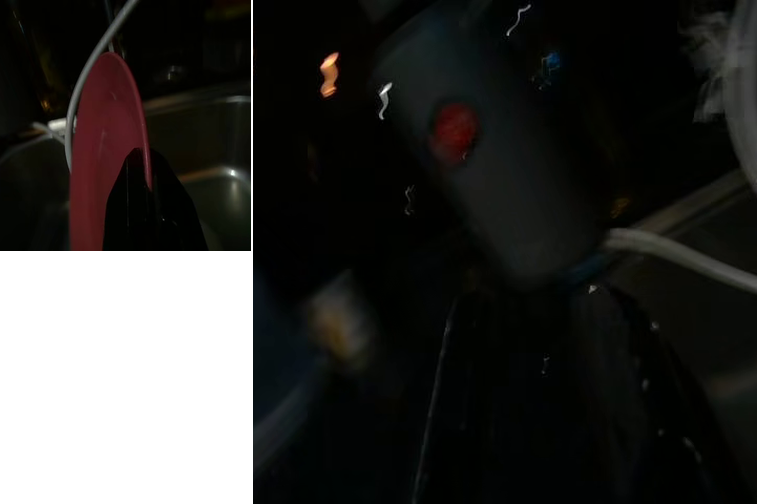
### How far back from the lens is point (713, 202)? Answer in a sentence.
From the viewpoint of this photo, point (713, 202) is 0.397m away.

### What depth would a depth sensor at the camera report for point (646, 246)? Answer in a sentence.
The scene depth at point (646, 246) is 0.401m.

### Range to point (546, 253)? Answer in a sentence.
Judging by eye, point (546, 253) is 0.395m from the camera.

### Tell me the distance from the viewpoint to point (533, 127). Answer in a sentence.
The depth of point (533, 127) is 0.363m.

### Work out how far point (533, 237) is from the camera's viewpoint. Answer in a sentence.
Judging by eye, point (533, 237) is 0.392m from the camera.

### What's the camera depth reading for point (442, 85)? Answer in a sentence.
The scene depth at point (442, 85) is 0.356m.

